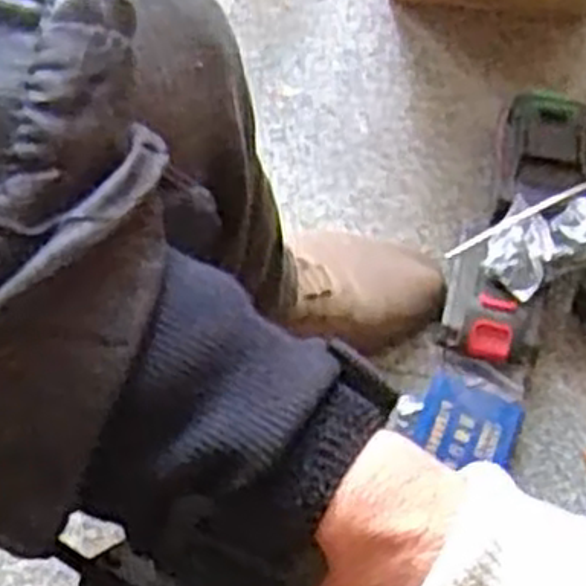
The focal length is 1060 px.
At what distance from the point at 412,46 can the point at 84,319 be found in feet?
2.279

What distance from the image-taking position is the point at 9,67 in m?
0.230

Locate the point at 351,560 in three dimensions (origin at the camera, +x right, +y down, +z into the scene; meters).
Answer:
(0.012, 0.056, 0.229)

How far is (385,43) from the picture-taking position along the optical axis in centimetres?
88.0

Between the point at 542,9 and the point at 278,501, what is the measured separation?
0.740m

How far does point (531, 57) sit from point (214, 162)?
577 mm

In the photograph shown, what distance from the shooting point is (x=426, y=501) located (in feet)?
0.767

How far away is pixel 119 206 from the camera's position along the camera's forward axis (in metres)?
0.231

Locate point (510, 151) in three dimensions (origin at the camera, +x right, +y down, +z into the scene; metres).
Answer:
(0.166, -0.108, 0.808)

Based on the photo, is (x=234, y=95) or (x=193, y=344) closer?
(x=193, y=344)

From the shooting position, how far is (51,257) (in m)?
0.224

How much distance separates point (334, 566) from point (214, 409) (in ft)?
0.138

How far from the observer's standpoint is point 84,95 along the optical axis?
23.1cm

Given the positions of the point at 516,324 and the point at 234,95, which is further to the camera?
the point at 516,324

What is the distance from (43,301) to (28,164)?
30 mm

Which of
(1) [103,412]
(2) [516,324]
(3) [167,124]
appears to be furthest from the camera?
(2) [516,324]

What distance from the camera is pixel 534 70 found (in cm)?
86.0

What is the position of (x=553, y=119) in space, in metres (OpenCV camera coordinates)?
(0.197, -0.131, 0.799)

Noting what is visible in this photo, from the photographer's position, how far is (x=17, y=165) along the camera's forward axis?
0.227 metres

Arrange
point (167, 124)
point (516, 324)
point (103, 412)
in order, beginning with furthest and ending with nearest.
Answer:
point (516, 324) > point (167, 124) > point (103, 412)

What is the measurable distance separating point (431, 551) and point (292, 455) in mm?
35

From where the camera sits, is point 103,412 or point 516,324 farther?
point 516,324

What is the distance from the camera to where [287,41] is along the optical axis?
883 mm
